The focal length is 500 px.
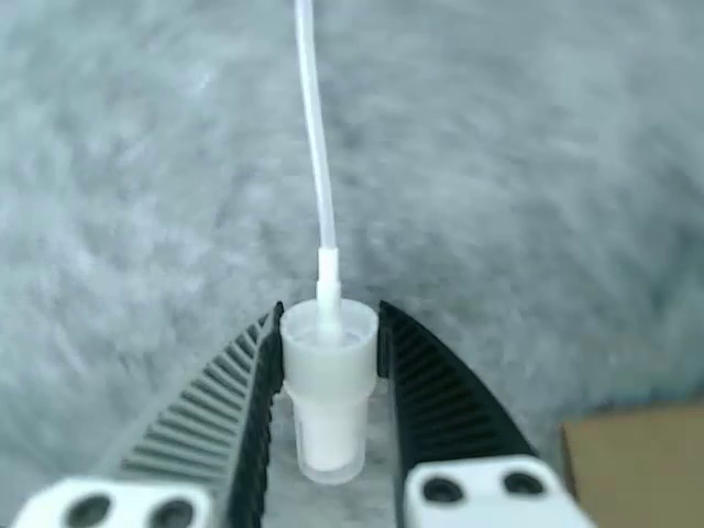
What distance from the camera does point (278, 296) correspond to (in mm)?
147

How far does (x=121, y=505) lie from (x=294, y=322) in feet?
0.194

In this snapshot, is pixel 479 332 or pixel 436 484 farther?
pixel 479 332

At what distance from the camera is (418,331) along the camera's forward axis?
0.119 meters

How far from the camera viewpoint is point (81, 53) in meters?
0.123

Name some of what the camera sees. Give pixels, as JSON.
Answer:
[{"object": "box", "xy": [633, 473]}]

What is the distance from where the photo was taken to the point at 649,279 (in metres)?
0.112

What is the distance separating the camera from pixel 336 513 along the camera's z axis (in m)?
0.192

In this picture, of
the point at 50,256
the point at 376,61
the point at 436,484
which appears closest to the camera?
the point at 436,484

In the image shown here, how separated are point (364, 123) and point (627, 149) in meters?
0.054

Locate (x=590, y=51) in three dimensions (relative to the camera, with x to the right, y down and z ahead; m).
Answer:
(0.044, -0.040, 0.092)

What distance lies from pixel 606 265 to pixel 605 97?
0.038 metres

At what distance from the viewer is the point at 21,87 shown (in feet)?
0.432

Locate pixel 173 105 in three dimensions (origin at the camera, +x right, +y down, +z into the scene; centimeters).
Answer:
(-4.4, -4.0, 12.3)

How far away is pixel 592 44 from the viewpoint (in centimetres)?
9.2

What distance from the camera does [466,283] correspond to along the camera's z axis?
126 millimetres

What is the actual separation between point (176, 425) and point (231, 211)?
63 millimetres

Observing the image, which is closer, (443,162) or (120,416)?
(443,162)
